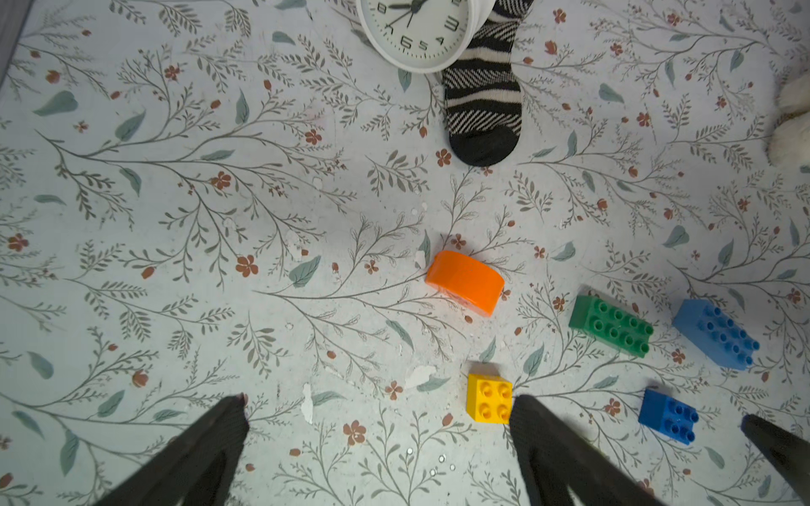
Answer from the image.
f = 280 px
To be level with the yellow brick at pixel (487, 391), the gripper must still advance 10.1 centimetres.
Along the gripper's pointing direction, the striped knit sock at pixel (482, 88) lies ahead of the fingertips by 25.7 centimetres.
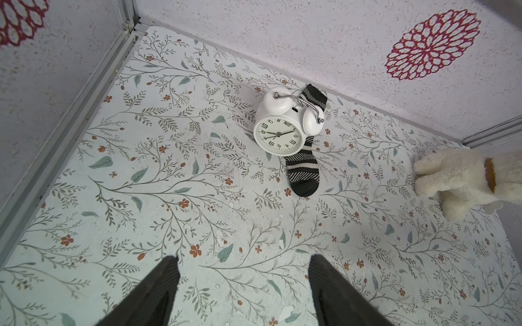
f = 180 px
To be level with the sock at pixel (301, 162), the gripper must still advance 30.1 centimetres.
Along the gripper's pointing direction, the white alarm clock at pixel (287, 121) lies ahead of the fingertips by 24.6 centimetres.
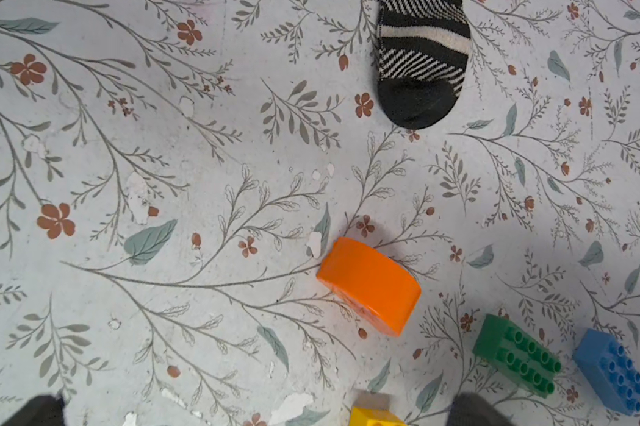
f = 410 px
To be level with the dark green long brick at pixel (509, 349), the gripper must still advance 15.6 centimetres.
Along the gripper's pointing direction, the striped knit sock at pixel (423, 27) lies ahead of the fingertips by 24.4 centimetres.
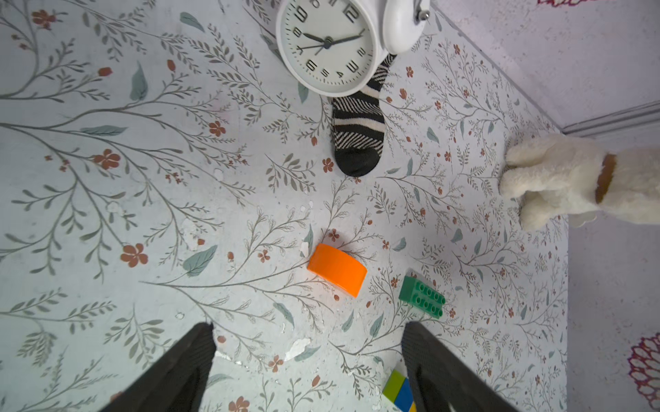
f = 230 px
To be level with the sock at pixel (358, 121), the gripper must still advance 23.6 centimetres.
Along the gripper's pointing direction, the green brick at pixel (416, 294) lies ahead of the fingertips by 15.6 centimetres.
